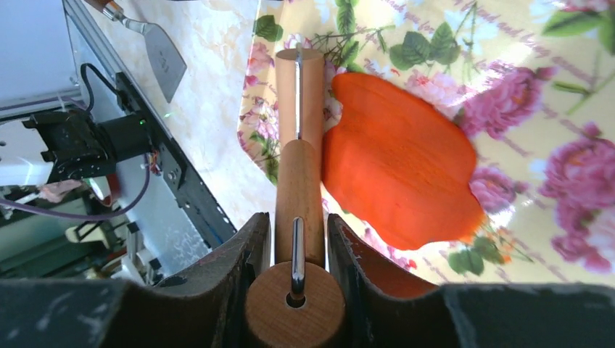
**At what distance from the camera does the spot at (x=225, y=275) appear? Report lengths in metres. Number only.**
0.077

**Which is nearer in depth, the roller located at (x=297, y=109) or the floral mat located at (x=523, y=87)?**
floral mat

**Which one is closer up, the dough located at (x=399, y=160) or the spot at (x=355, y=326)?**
spot at (x=355, y=326)

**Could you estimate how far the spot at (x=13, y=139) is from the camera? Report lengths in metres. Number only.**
0.355

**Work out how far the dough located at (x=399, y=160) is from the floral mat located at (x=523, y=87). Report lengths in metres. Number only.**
0.074

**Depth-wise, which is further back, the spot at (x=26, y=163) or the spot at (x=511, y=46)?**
spot at (x=26, y=163)

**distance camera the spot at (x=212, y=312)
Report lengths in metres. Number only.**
0.063

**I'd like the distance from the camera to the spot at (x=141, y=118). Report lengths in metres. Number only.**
0.472

